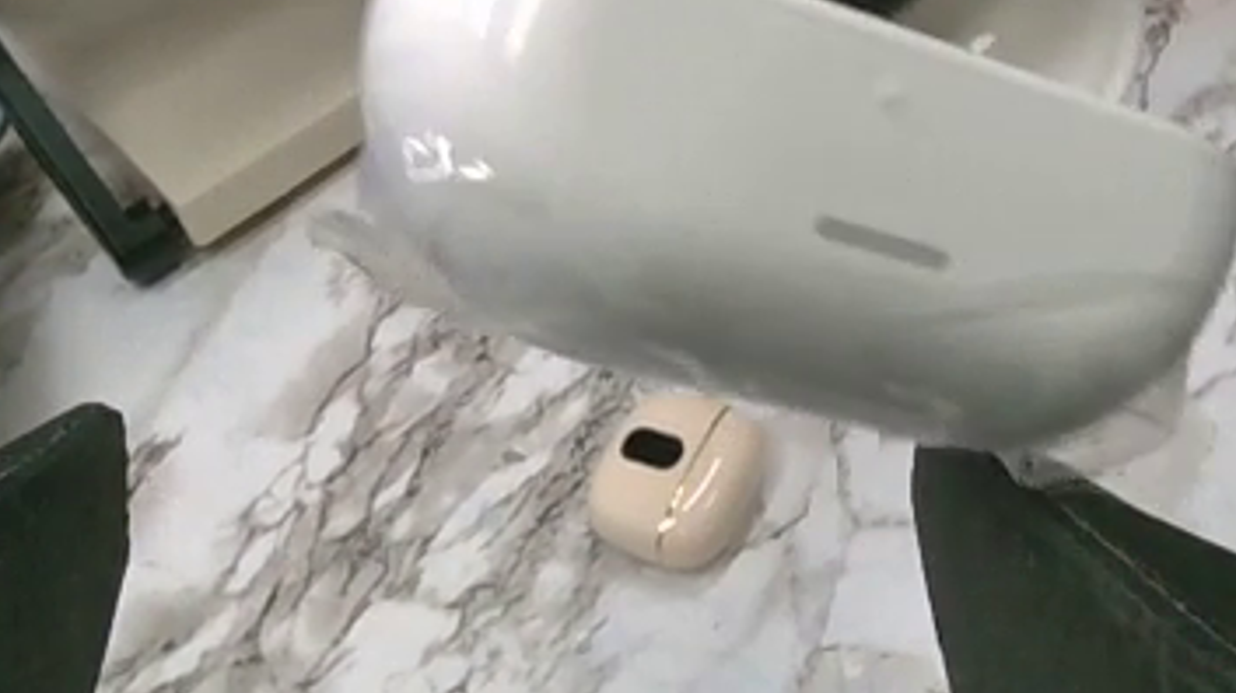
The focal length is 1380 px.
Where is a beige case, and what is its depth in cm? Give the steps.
Location: (677, 495)
Edges: (614, 442), (752, 524)
Span in pixels = √((752 - 614)² + (524 - 442)²) = 161 px
True span ≈ 4.6 cm
Depth = focal length × true span / span in pixels = 1380 × 4.6 / 161 = 39.4 cm
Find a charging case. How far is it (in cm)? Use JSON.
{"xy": [667, 166], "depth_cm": 8.4}
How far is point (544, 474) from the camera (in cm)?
42.9
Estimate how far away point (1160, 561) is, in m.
0.098
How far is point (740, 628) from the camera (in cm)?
38.4
